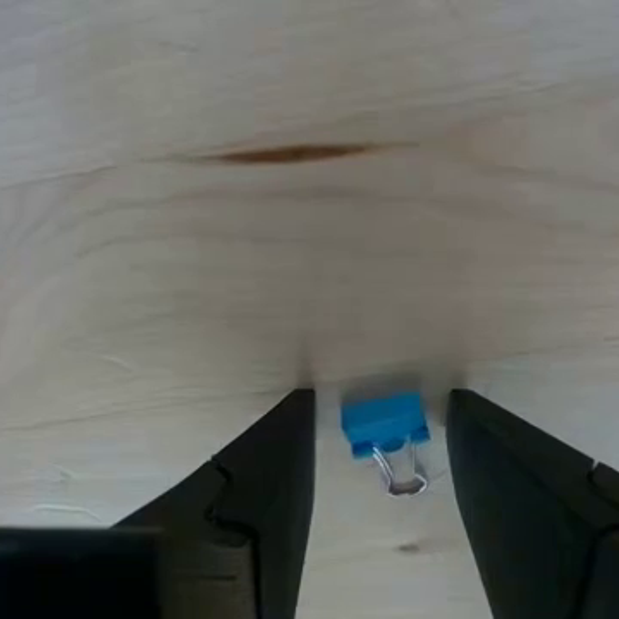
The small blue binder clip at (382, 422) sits 4.1 inches from the camera.
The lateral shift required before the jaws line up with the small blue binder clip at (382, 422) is 0.1 inches to the right.
